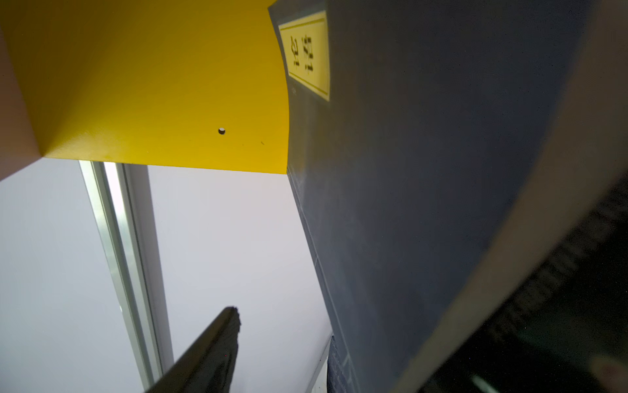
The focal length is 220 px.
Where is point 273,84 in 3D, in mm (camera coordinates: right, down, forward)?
(-33, -87, 194)

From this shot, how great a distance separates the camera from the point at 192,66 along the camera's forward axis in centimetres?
17.2

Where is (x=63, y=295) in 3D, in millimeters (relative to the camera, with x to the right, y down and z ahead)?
(-334, 133, 299)

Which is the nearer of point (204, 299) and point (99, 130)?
point (99, 130)

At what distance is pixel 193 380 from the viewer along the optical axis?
0.06 metres

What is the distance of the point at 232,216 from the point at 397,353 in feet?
0.96

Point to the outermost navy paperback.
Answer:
[424, 170]

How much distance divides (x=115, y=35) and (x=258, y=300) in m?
0.42

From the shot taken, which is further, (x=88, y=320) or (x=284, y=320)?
(x=284, y=320)

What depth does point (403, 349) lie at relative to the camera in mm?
65

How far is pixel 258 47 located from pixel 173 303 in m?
0.40

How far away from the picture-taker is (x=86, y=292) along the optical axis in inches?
12.06

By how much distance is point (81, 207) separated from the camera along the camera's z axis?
0.25 meters

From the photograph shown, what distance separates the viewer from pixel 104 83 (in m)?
0.16

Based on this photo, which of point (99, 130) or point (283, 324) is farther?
point (283, 324)

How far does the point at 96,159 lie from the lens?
186 mm

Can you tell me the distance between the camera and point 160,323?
388 mm

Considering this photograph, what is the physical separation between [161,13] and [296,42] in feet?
0.34
